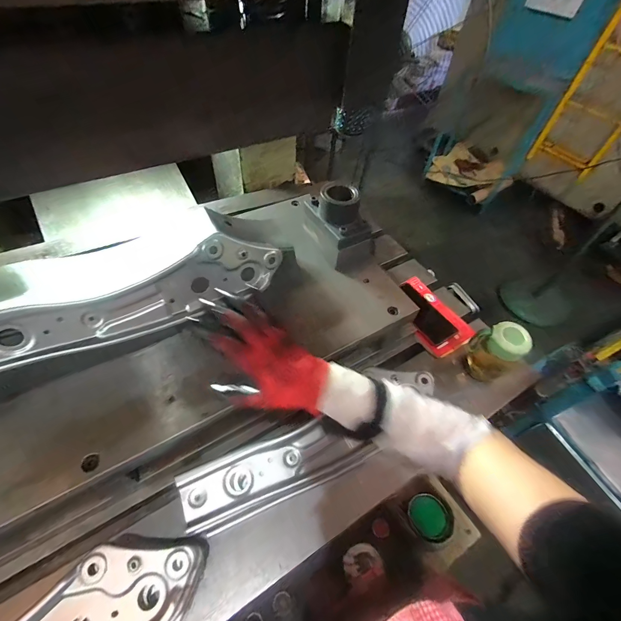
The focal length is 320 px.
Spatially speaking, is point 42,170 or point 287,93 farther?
point 287,93

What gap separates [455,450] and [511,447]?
0.06m

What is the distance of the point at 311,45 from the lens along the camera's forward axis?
292 mm

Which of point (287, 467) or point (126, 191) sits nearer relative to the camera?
point (287, 467)

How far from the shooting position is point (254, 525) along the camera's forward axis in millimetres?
474

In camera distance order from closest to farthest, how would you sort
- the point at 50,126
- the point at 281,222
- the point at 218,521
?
the point at 50,126 < the point at 218,521 < the point at 281,222

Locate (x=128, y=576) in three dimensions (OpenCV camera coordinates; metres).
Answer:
(-0.225, 0.330, 0.392)

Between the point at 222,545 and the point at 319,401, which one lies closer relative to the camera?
the point at 319,401

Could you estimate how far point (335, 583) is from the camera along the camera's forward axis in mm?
488

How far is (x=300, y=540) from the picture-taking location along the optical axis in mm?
467

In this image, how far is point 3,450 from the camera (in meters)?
0.40

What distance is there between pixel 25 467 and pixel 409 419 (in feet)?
1.58

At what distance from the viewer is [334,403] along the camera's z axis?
0.36 metres

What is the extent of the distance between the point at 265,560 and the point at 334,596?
118mm

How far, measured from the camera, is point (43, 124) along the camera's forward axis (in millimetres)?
265

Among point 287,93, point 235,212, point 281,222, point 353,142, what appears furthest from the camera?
point 353,142

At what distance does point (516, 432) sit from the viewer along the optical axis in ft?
2.90

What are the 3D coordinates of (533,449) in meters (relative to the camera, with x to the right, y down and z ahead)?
(0.610, 0.380, 0.865)

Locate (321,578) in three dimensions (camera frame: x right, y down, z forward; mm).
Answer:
(17, 420, 496)

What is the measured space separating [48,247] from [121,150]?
0.55 metres

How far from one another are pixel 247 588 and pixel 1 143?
1.861 feet

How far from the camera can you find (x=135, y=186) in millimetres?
1070

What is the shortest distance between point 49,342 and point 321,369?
344mm
